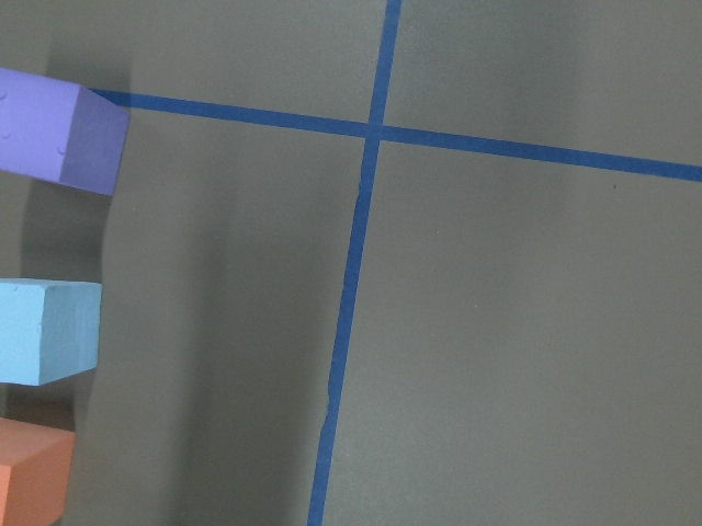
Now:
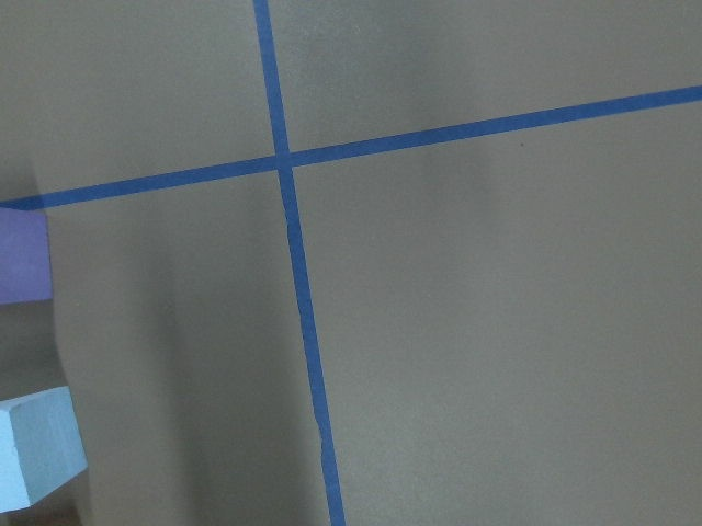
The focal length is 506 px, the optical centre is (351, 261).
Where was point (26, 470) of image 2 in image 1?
[44, 350]
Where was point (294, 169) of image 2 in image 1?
[382, 142]
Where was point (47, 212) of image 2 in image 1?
[132, 111]
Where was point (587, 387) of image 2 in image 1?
[603, 443]
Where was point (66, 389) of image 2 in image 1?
[99, 287]
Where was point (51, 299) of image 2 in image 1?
[110, 196]
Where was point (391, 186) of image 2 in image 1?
[471, 188]
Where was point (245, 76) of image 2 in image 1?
[361, 37]
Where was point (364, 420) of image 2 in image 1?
[374, 406]
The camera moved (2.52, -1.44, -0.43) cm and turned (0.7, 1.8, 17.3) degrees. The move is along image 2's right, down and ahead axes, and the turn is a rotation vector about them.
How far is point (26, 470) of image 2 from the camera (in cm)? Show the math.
In image 1: (44, 350)
Lens distortion: small
With the camera's turn undone = (44, 350) rotated by (-0.7, -1.8, -17.3) degrees = (64, 450)
Parallax in x = 64 - 26 = 38 px
Pixels from centre = 64 - 351 = -287 px
Depth = (focal length * move right - pixels from centre * move ahead) / parallax = (506 * 2.52 - (-287) * (-0.43)) / 38 = (1275.12 - 123.41) / 38 = 1151.71 / 38 = 30.3 cm
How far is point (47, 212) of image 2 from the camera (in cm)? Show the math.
In image 1: (132, 111)
Lens distortion: small
With the camera's turn undone = (132, 111) rotated by (-0.7, -1.8, -17.3) degrees = (79, 190)
Parallax in x = 79 - 47 = 32 px
Pixels from centre = 79 - 351 = -272 px
Depth = (focal length * move right - pixels from centre * move ahead) / parallax = (506 * 2.52 - (-272) * (-0.43)) / 32 = (1275.12 - 116.96) / 32 = 1158.16 / 32 = 36.2 cm
